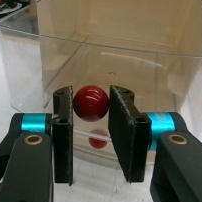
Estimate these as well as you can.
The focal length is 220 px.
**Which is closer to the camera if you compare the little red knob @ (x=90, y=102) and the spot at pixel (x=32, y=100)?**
The little red knob @ (x=90, y=102).

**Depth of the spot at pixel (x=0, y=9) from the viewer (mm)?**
Approximately 2489 millimetres.

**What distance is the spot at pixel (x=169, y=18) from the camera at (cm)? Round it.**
Approximately 28 centimetres.

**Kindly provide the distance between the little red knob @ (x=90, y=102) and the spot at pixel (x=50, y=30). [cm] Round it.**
Approximately 11 centimetres.

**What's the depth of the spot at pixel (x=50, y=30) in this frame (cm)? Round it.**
Approximately 19 centimetres.

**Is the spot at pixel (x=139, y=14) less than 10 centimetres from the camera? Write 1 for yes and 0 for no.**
0

